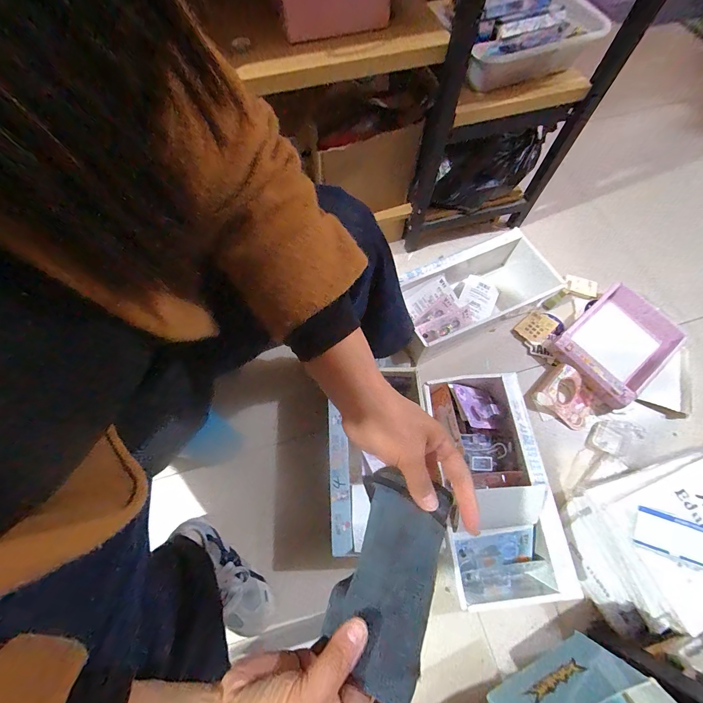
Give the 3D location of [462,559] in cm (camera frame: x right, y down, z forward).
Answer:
(19.7, 36.8, 56.7)

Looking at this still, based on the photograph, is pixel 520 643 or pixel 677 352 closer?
pixel 520 643

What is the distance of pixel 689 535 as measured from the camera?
51.1 centimetres

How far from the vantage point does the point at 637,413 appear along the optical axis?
731 mm

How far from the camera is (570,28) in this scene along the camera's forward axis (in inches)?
23.56

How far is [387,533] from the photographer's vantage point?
0.891 ft

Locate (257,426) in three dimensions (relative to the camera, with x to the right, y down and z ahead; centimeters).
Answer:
(-21.9, 17.4, 74.1)

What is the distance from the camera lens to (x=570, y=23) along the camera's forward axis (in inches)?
23.02

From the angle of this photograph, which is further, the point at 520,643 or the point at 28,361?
the point at 520,643

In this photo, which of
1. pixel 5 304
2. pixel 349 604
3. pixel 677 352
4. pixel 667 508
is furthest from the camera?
pixel 677 352

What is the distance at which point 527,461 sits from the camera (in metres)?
0.595

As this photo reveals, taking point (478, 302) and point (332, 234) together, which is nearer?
point (332, 234)

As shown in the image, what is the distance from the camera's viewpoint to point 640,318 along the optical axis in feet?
2.663

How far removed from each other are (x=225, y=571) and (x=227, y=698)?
41.7 centimetres

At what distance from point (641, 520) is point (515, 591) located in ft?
0.793

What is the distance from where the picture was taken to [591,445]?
0.704 metres

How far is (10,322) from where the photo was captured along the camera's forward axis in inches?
11.50

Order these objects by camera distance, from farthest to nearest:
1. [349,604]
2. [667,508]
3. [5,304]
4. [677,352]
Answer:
1. [677,352]
2. [667,508]
3. [5,304]
4. [349,604]

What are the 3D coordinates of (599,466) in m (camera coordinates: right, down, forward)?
(0.528, 0.245, 0.681)

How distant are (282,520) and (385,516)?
0.485m

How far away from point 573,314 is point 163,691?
99.5 cm

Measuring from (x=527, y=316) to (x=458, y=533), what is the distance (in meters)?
0.549

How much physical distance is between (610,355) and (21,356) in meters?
1.135
